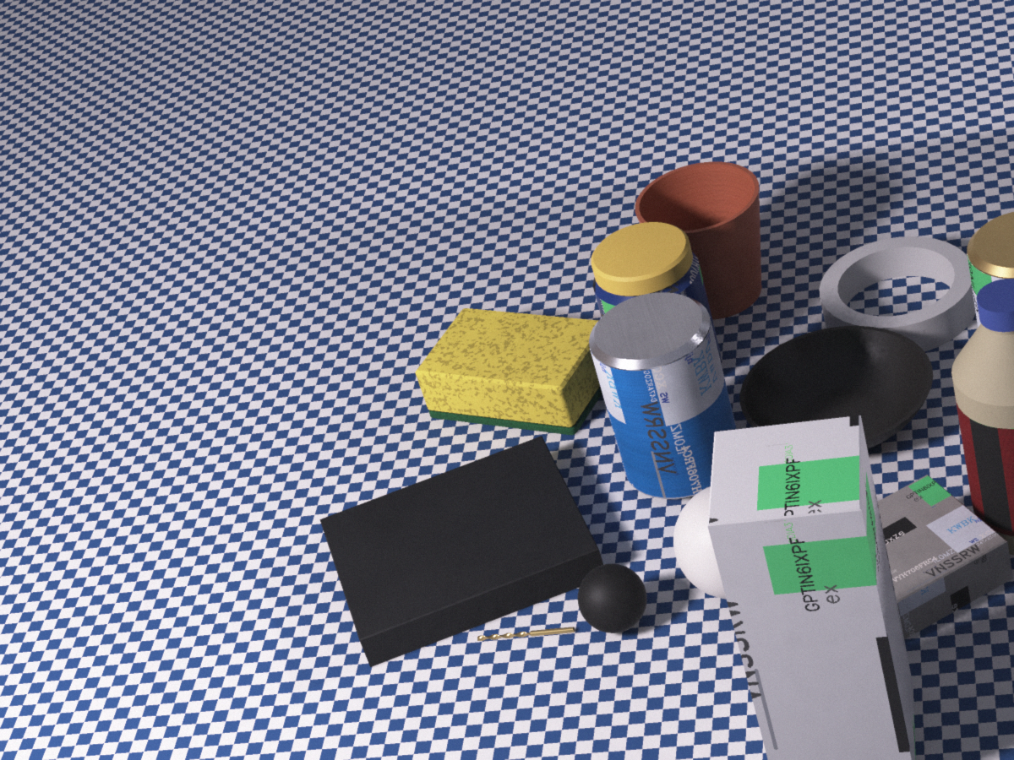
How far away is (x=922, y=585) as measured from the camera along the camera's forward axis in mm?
1156

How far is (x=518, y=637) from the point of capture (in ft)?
4.093

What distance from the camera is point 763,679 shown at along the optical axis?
41.42 inches

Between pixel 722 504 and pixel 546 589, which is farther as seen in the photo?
pixel 546 589

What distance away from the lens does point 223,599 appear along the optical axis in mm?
1342

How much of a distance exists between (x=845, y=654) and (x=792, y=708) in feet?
0.154

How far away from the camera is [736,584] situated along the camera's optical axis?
101.5cm

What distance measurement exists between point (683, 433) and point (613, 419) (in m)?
0.046

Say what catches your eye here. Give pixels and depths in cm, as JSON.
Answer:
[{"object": "bowl", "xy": [840, 381], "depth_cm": 135.2}]

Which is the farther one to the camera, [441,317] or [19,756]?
[441,317]

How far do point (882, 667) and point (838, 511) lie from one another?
0.339 feet

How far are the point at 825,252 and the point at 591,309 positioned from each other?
167 millimetres

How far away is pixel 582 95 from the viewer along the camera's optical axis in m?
1.736

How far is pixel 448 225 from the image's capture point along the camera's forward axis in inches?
64.15

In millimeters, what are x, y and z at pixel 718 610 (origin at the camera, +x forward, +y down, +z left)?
(1224, 132, -122)

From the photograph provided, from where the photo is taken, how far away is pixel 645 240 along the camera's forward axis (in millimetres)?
1361

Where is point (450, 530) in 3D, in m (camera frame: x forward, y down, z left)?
(1.302, 0.092, 0.034)

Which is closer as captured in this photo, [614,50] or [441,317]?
[441,317]
